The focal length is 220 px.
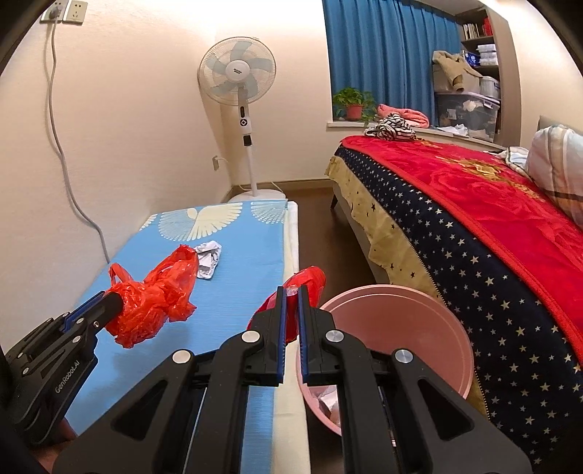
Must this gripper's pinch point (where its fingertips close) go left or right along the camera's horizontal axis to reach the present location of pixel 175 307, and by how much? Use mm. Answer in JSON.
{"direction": "left", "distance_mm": 104}

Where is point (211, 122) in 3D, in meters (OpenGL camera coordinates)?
(-0.502, 0.739, -1.212)

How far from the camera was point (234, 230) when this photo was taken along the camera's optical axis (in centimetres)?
52.2

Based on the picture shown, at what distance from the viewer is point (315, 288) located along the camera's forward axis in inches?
5.34

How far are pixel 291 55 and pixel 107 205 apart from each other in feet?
4.772

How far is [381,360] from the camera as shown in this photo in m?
0.069

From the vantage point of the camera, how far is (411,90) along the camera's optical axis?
1.703 m

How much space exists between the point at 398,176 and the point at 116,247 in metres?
0.749

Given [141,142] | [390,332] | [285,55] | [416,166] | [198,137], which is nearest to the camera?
[390,332]

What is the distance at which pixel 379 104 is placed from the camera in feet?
5.883

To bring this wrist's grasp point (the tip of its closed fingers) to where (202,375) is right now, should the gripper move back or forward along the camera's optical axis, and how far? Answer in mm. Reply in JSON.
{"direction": "back", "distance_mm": 68}

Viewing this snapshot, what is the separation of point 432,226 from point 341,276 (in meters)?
0.624

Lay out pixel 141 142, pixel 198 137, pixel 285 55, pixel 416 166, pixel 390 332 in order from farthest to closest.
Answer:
pixel 285 55 > pixel 198 137 > pixel 141 142 > pixel 416 166 > pixel 390 332

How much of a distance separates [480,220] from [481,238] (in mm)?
45

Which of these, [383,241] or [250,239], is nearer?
[250,239]

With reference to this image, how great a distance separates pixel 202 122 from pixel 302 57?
0.832 meters

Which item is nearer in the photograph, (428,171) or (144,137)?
(428,171)

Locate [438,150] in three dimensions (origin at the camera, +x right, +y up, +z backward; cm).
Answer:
(60.5, 36.6, -72.2)

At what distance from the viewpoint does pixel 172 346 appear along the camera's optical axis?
261mm

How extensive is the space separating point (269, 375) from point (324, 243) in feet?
3.584

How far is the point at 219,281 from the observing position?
0.378 meters

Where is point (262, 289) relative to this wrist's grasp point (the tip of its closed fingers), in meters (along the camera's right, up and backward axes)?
(-0.047, -0.043, -0.222)

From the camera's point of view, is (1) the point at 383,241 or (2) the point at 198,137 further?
(2) the point at 198,137

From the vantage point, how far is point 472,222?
252 mm

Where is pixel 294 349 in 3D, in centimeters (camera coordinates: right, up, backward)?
(0.4, -13.7, -25.7)

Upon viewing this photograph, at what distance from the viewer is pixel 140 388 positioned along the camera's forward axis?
0.150ft

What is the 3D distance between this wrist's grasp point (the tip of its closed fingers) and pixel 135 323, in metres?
0.130
